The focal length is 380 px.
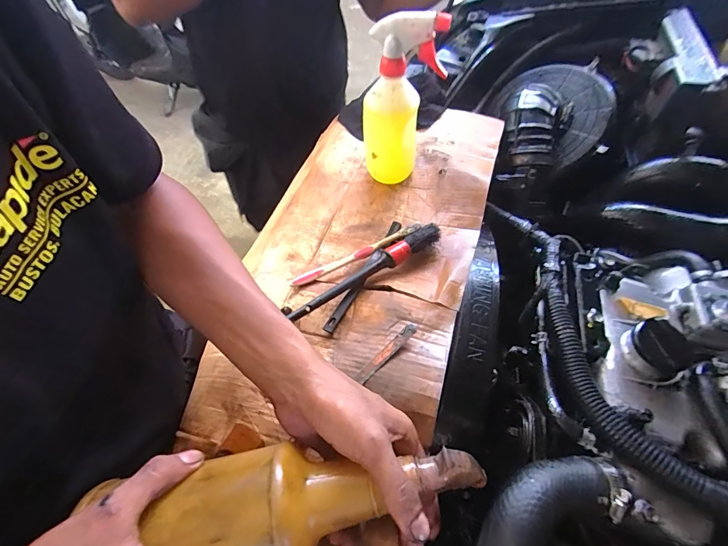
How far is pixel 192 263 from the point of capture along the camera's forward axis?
0.342m

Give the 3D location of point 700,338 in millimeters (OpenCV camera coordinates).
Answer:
(398, 77, 453)

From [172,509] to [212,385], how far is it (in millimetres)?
177

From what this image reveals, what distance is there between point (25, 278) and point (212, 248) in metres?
0.134

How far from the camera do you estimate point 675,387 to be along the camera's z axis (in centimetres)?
41.4

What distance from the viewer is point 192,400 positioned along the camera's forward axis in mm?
441

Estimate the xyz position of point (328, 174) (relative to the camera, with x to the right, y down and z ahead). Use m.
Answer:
(-0.055, -0.155, 0.601)

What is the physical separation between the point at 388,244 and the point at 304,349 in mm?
209

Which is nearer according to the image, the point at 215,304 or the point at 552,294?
the point at 215,304

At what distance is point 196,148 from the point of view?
1.012 metres

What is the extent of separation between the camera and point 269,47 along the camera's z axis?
789 millimetres

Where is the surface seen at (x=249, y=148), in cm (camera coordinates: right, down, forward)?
(-30.3, -32.9, 100.8)

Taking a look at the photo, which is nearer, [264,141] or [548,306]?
[548,306]

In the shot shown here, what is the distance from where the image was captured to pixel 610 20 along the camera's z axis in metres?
0.780

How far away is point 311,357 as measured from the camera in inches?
11.91

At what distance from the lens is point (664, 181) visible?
61.8 centimetres

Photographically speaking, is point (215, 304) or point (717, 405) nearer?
point (215, 304)

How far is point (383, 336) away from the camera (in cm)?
40.3

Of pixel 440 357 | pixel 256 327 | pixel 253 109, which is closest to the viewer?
pixel 256 327

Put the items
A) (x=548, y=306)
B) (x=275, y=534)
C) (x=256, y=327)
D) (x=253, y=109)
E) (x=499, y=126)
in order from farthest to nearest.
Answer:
1. (x=253, y=109)
2. (x=499, y=126)
3. (x=548, y=306)
4. (x=256, y=327)
5. (x=275, y=534)

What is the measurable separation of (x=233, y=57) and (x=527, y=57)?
2.019 feet

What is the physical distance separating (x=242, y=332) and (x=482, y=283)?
28.3cm

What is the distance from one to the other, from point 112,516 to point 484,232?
47.9 cm
